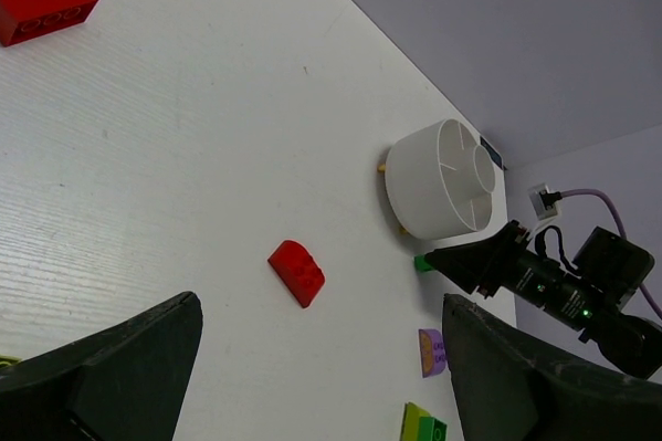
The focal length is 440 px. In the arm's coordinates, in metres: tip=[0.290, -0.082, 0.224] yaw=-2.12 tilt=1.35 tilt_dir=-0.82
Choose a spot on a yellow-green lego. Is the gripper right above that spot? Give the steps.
Yellow-green lego: at (413, 412)
Going straight down, the gripper lands at: (83, 349)
Error right in the image ~ 0.371 m
Error up in the image ~ -0.041 m
Image right, in the arm's axes = (cos(yaw), sin(yaw)) = (cos(-2.12), sin(-2.12)) = (-0.522, -0.853)
Image up, in the arm's axes = (-sin(yaw), cos(yaw)) = (0.853, -0.522)
Move = error right * image right + error up * image up = 0.371 * (-0.522, -0.853) + (-0.041) * (0.853, -0.522) = (-0.229, -0.295) m
Goal = tip + move = (0.290, -0.082) + (-0.229, -0.295) = (0.061, -0.377) m
Distance to move = sqrt((-0.229)**2 + (-0.295)**2) = 0.373 m
Lined up (within 0.02 m)? 0.373 >= 0.02, so no
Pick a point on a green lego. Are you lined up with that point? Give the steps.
Green lego: at (433, 431)
Going straight down, the gripper lands at: (83, 349)
Error right in the image ~ 0.371 m
Error up in the image ~ -0.062 m
Image right, in the arm's axes = (cos(yaw), sin(yaw)) = (cos(-2.12), sin(-2.12)) = (-0.522, -0.853)
Image up, in the arm's axes = (-sin(yaw), cos(yaw)) = (0.853, -0.522)
Move = error right * image right + error up * image up = 0.371 * (-0.522, -0.853) + (-0.062) * (0.853, -0.522) = (-0.247, -0.284) m
Goal = tip + move = (0.290, -0.082) + (-0.247, -0.284) = (0.043, -0.366) m
Distance to move = sqrt((-0.247)**2 + (-0.284)**2) = 0.376 m
Lined up (within 0.02 m)? 0.376 >= 0.02, so no
